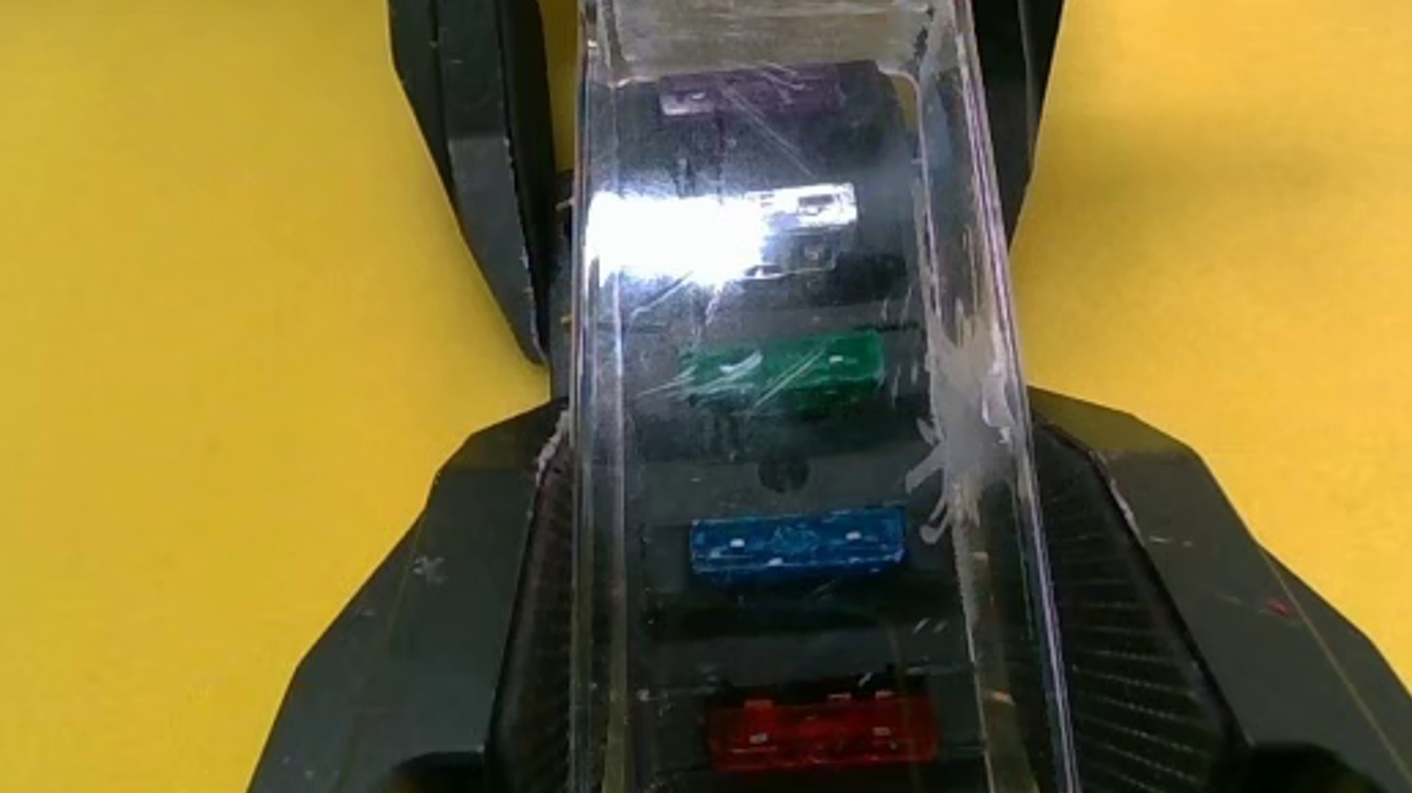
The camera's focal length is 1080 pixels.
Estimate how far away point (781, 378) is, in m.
0.094
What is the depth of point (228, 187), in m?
0.141
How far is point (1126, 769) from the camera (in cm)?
6.9
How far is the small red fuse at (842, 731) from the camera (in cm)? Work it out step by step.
Physical size ≈ 1.7 cm
Edge pixels: (709, 737), (933, 727)
Size in pixels = √((933 − 709)² + (737 − 727)²) = 224 px
Distance = focal length × physical size / size in pixels = 1080 × 1.7 / 224 = 8.2 cm
